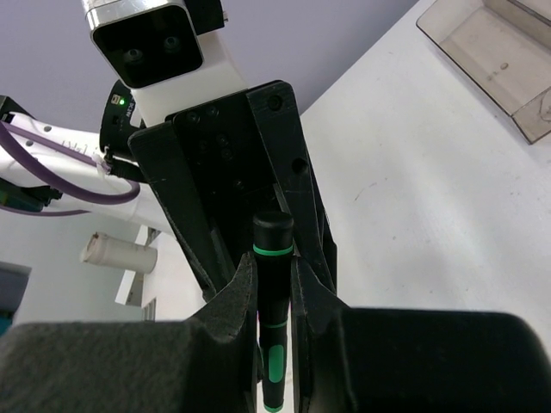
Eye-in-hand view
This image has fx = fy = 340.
Depth reading at the handle seen at column 272, row 237? -> The handle seen at column 272, row 237 appears at a camera distance of 13.1 centimeters.
delta depth the spot at column 68, row 292 vs the spot at column 238, row 231? -> The camera's distance to the spot at column 68, row 292 is greater than its distance to the spot at column 238, row 231 by 97.4 centimeters.
Find the depth of the spot at column 250, row 370. -> From the viewpoint of this photo, the spot at column 250, row 370 is 7.9 centimeters away.
Please compute the straight-line distance between the handle seen at column 272, row 237 and the spot at column 45, row 134. -> Between the handle seen at column 272, row 237 and the spot at column 45, row 134, the distance is 30.9 centimeters.
Is it the case that the spot at column 132, row 339 is closer to the camera than the spot at column 356, row 15? -> Yes
